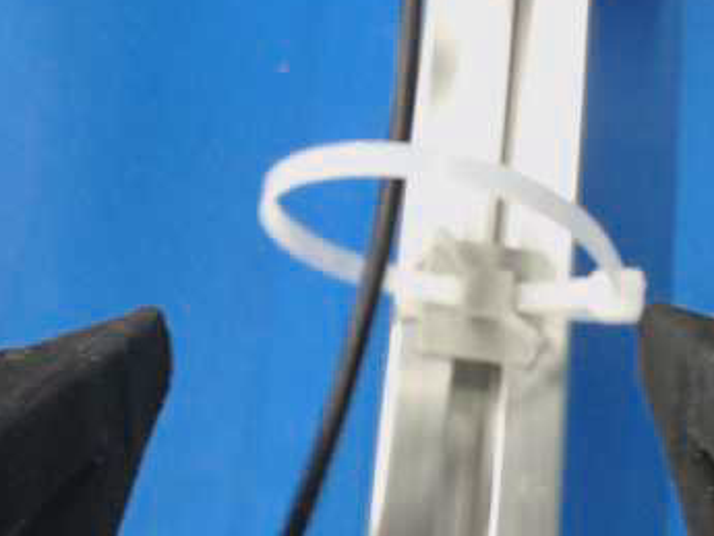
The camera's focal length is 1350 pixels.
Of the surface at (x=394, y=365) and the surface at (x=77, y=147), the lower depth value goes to the surface at (x=394, y=365).
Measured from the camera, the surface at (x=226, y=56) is 27.3 centimeters away.
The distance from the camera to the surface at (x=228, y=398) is 24.4 centimeters.
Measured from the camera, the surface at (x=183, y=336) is 24.9 centimeters away.
